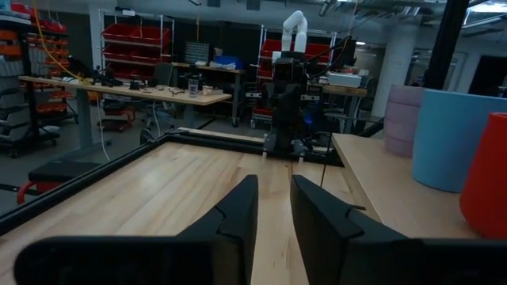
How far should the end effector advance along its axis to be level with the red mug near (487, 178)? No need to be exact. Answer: about 7 cm
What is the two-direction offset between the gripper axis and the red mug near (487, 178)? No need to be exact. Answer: right: 16 cm / down: 3 cm
